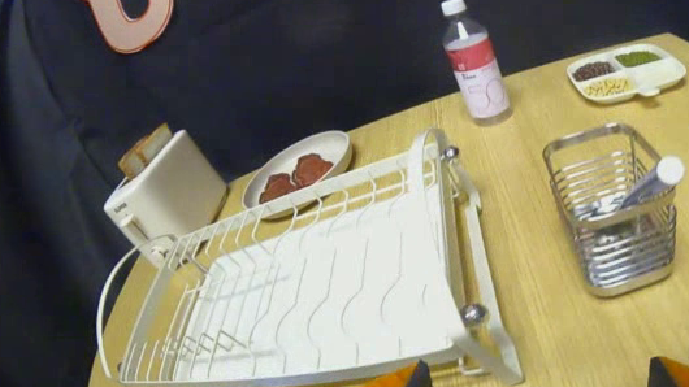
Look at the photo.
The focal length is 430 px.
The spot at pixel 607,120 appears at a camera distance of 42 centimetres.
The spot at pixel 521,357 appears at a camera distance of 24 centimetres.
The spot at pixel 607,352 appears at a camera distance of 21 centimetres.
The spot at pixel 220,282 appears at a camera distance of 54 centimetres.
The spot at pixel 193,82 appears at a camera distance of 85 centimetres.
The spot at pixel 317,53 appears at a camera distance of 76 centimetres.
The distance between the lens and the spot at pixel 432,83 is 75 centimetres.
